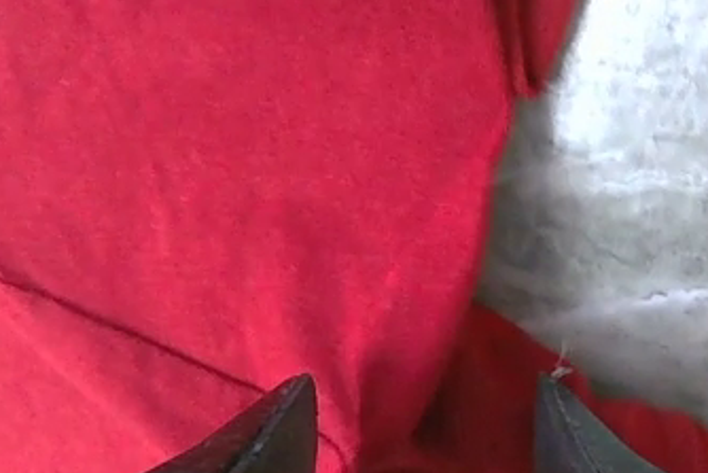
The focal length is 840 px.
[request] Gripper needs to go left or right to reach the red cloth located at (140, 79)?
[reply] left
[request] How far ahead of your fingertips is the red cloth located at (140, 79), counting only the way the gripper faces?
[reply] roughly 57 mm
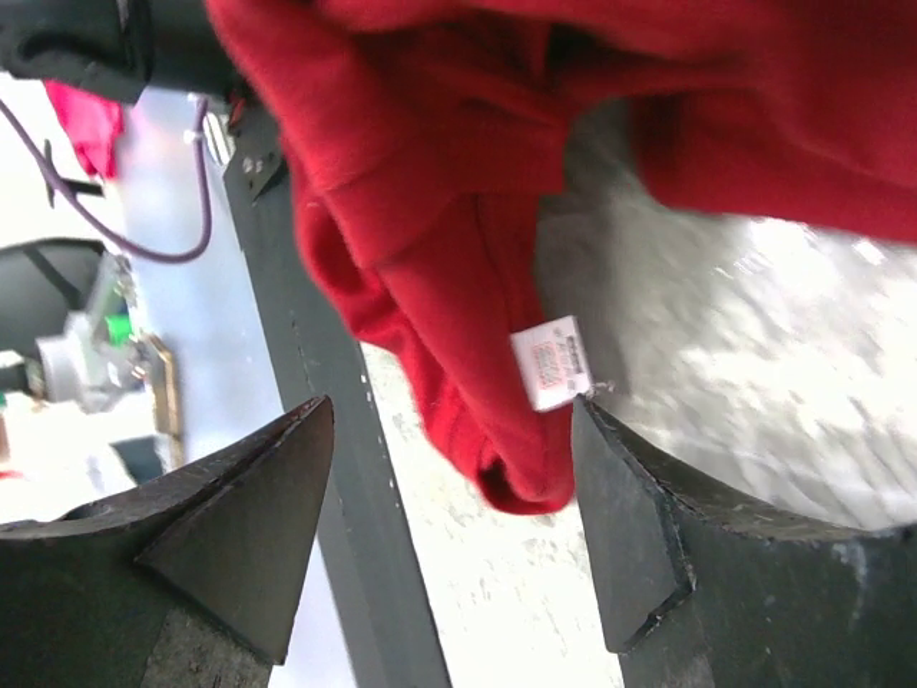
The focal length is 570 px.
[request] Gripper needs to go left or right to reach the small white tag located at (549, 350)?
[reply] right
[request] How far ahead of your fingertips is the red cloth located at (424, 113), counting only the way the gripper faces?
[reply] roughly 53 mm
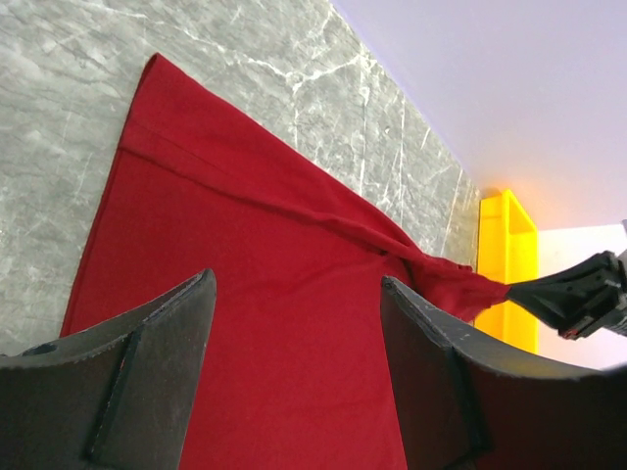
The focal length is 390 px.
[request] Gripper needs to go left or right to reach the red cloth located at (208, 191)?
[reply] left
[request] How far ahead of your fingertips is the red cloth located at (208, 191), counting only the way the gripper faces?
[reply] roughly 162 mm
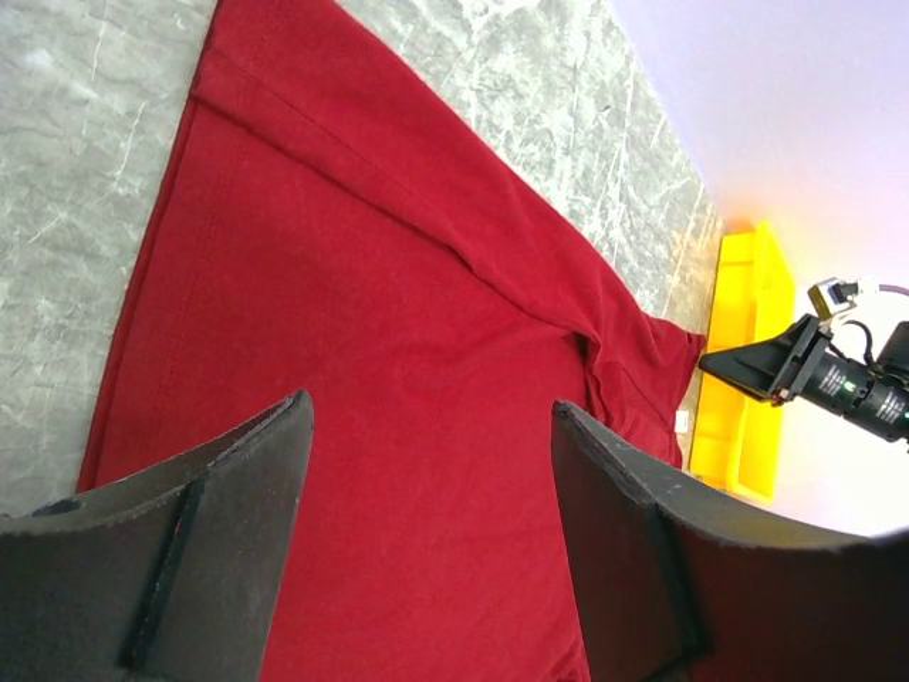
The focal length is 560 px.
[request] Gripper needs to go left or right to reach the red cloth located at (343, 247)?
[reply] left
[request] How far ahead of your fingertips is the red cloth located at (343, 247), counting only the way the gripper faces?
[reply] roughly 146 mm
